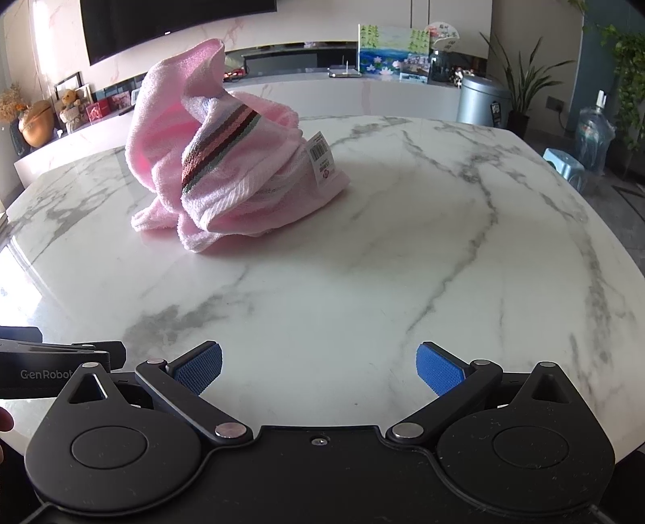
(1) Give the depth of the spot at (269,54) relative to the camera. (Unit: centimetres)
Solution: ~130.9 cm.
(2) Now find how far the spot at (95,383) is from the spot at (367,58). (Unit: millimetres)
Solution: ~1665 mm.
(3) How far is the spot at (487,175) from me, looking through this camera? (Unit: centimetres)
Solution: ~32.3 cm.
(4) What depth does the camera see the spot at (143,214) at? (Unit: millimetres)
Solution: ~252 mm.
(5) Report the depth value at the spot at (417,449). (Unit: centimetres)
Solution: ~5.0 cm.
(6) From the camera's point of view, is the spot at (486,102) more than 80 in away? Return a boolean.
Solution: False
